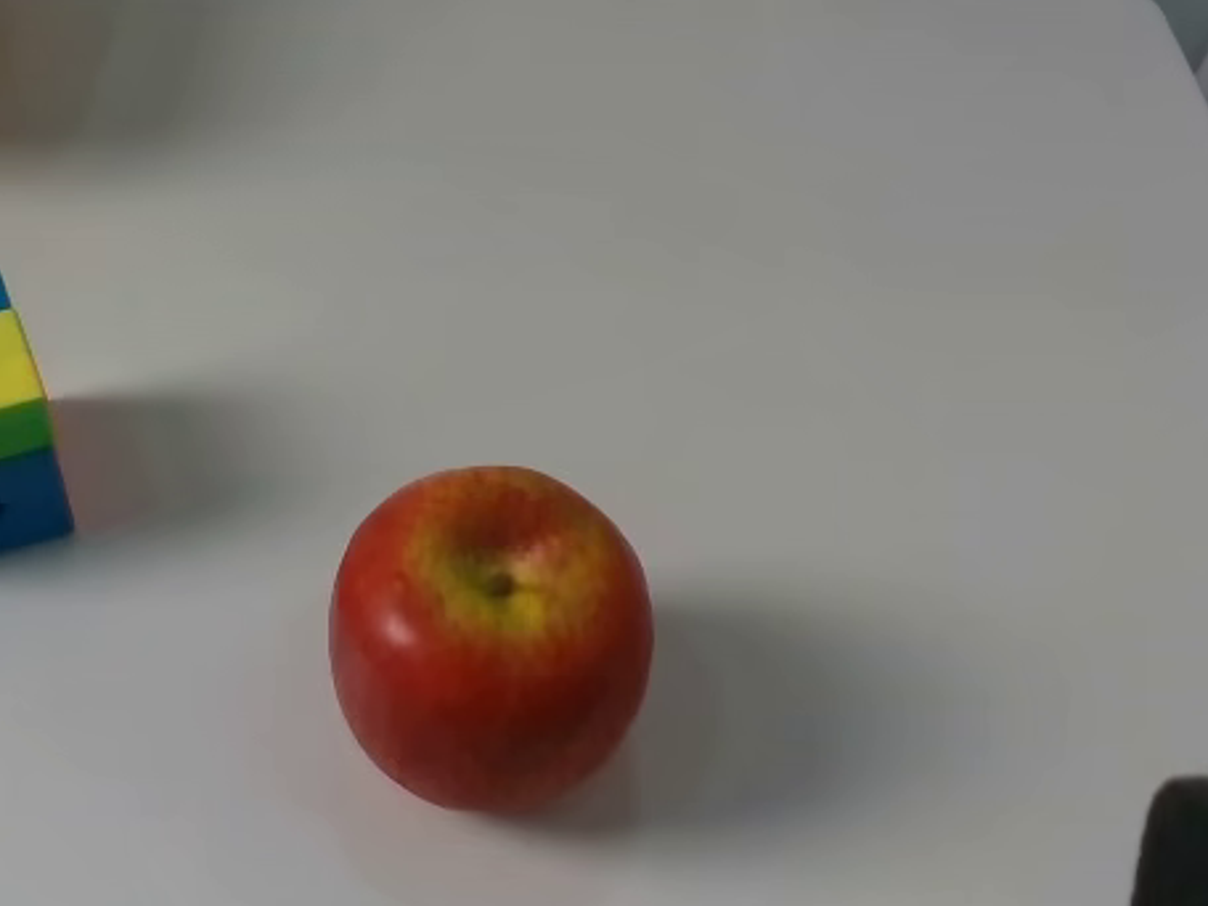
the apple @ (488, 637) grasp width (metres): 0.074
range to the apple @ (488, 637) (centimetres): 35.0
